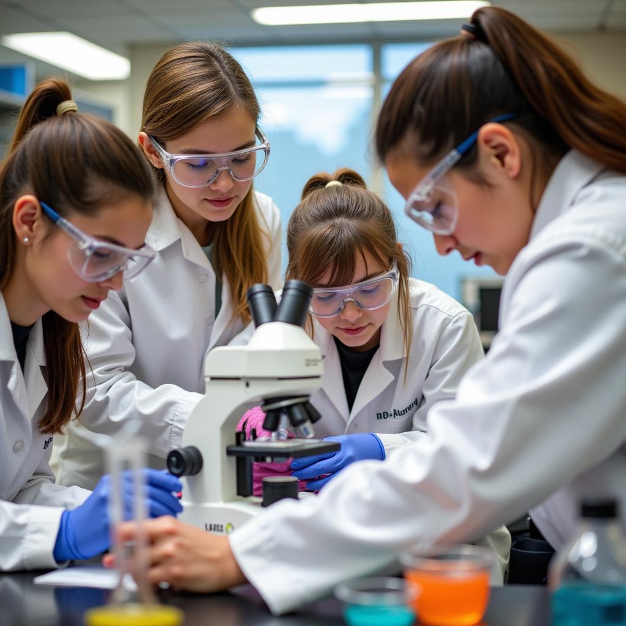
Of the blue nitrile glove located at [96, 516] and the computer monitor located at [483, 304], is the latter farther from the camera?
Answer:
Yes
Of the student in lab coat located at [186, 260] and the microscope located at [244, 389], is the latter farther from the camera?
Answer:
No
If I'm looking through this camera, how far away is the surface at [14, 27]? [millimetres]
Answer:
5257 mm
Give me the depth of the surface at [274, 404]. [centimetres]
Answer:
148.6 cm
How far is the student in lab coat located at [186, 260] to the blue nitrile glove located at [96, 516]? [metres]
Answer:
0.743 m
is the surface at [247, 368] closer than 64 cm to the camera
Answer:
No
